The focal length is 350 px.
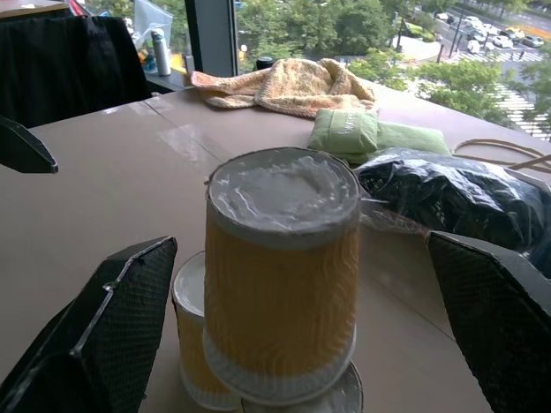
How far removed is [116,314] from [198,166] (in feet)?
1.198

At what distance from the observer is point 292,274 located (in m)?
0.095

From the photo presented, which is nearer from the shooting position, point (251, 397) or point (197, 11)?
point (251, 397)

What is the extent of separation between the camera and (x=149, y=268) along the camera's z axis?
82 millimetres

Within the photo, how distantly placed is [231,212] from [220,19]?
122.0cm

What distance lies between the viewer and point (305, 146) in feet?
1.471

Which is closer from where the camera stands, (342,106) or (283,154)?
(283,154)

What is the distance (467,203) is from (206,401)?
0.734 feet

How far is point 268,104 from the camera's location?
1.832 ft

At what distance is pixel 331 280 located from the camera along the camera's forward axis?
101 millimetres

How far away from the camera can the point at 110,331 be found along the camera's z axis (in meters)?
0.065

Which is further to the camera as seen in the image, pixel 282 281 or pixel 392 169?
pixel 392 169

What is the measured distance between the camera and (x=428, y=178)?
278mm

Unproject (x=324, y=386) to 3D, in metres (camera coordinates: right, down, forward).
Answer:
(0.016, 0.059, 0.115)

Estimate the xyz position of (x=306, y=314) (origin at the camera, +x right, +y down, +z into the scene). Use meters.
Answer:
(0.009, 0.031, 0.101)

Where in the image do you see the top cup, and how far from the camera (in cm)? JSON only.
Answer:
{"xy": [283, 270], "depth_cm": 9.4}

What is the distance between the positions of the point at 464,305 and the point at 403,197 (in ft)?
0.705

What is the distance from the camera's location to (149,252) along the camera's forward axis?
84mm
